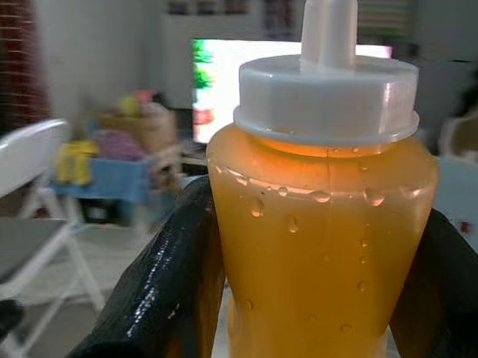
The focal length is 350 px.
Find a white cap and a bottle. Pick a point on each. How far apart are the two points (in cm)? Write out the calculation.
White cap: pixel (328, 95), depth ~ 5.8 cm
Bottle: pixel (324, 185), depth ~ 5.9 cm
Gap in the image plane ~ 1.5 cm
Depth gap = 5.9 - 5.8 = 0.1 cm
Straight-line distance = sqrt(gap in the image plane**2 + depth gap**2) = sqrt(1.5**2 + 0.1**2) = 1.5 cm
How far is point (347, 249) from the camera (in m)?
0.06
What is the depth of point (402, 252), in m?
0.07
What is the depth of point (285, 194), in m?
0.06
